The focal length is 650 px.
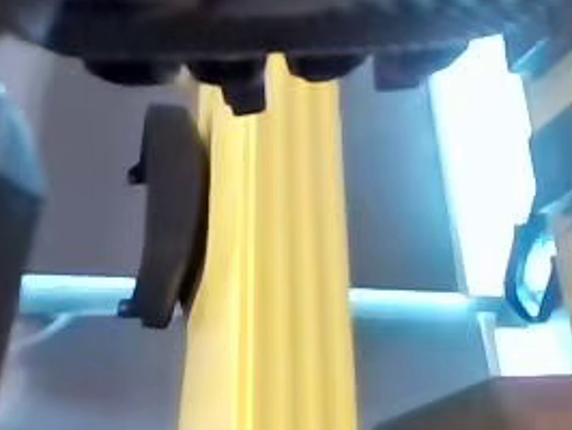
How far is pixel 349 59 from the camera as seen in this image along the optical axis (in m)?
0.086

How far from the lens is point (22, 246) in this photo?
0.075 m

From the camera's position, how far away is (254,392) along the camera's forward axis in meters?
0.232

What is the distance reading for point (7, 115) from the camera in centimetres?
6.7

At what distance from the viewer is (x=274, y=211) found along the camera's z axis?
0.847 feet

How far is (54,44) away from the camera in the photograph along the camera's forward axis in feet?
0.227

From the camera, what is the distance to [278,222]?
0.258 meters

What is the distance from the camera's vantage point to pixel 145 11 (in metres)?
0.062

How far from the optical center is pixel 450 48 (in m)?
0.082
